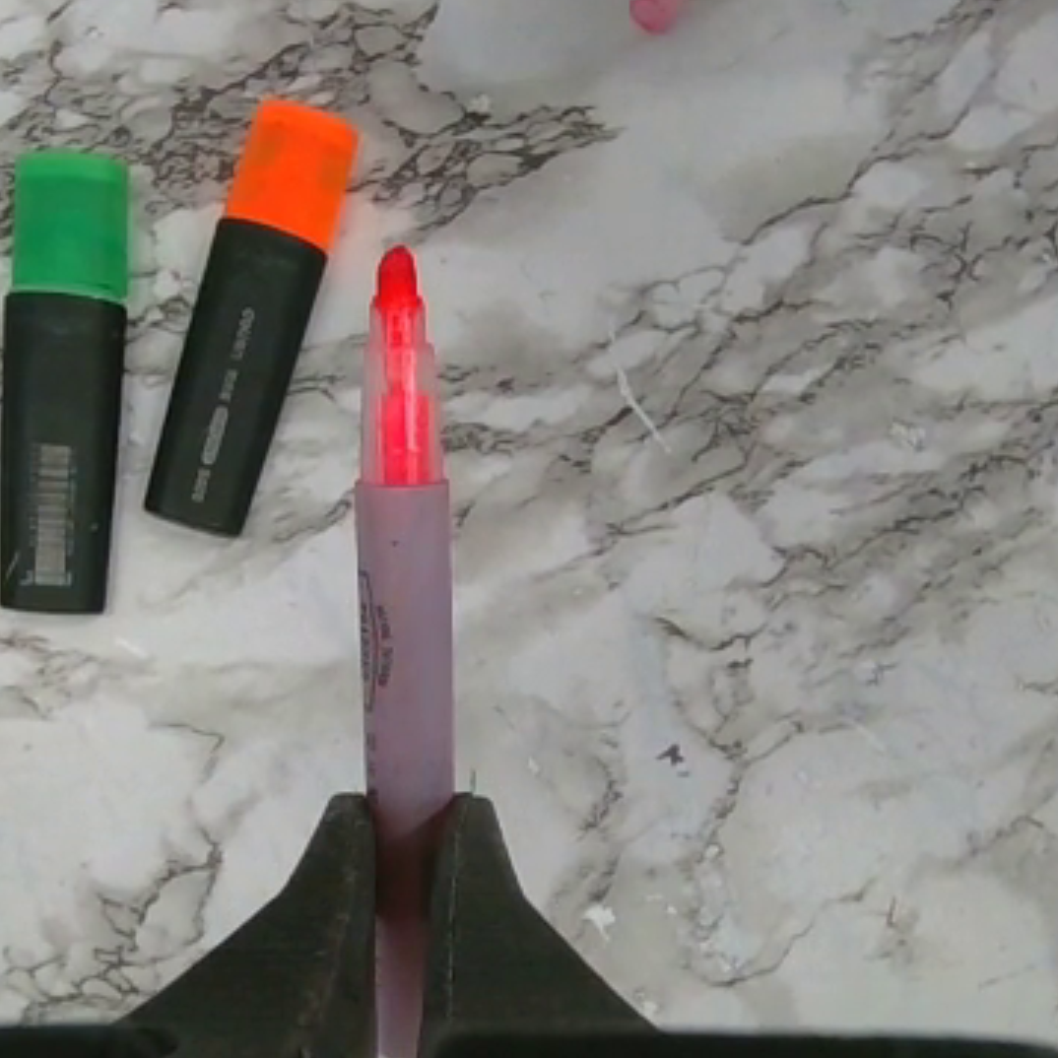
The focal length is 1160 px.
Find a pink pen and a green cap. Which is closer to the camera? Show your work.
Pink pen: at (400, 500), depth ≈ 12.9 cm
Green cap: at (72, 196), depth ≈ 26.7 cm
Comparison: 12.9 < 26.7
Closer: pink pen
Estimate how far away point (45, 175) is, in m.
0.267
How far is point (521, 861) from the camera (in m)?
0.300
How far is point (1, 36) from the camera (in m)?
0.281
